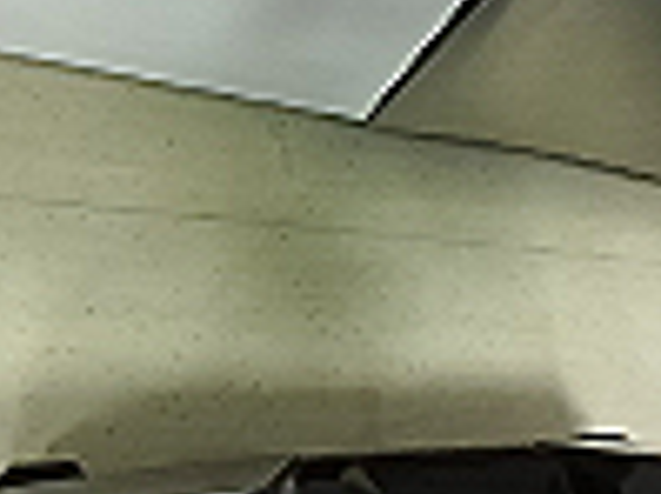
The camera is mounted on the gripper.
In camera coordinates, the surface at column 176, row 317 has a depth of 64 cm.
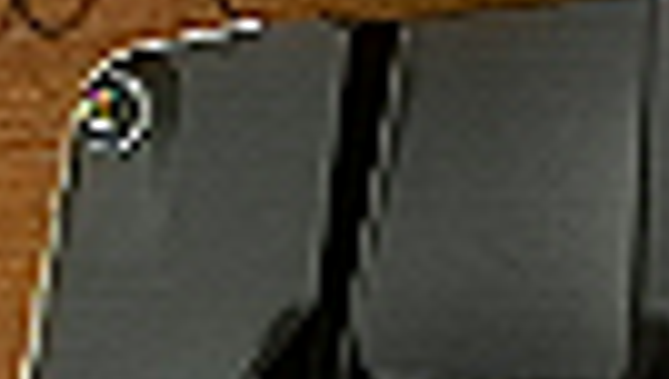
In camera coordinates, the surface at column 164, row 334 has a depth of 59 cm.
